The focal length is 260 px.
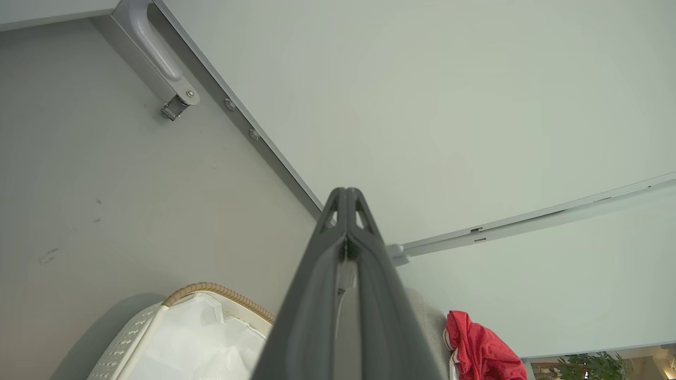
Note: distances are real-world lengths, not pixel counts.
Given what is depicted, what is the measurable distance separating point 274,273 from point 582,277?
104.9 centimetres

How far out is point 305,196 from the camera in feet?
2.982

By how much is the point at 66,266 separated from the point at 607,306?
158.1 cm

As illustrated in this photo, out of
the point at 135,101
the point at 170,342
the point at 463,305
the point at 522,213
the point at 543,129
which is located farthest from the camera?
the point at 463,305

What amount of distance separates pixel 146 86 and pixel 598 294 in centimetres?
153.9

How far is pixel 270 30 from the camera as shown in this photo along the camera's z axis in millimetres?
588

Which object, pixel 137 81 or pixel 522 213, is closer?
pixel 137 81

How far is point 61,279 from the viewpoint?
0.331 meters

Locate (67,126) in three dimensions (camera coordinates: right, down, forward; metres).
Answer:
(-0.428, -0.119, 0.385)

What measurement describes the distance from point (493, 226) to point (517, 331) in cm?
67.9

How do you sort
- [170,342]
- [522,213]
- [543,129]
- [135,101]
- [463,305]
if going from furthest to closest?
[463,305] → [522,213] → [543,129] → [135,101] → [170,342]

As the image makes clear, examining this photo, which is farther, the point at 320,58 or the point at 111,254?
the point at 320,58

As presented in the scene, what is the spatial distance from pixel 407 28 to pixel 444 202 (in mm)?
484

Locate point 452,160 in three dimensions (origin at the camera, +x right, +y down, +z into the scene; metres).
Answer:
(0.311, -0.114, 0.706)

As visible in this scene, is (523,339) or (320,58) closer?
(320,58)

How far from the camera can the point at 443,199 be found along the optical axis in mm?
789

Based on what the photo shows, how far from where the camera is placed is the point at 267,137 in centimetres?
76.4

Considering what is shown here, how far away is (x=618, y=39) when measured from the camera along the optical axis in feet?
1.490

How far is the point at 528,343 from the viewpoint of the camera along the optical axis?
1188 mm

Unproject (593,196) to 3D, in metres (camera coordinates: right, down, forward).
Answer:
(0.703, -0.014, 0.685)

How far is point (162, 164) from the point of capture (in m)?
0.506

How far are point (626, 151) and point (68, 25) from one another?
1195 mm

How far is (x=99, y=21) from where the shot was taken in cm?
46.9
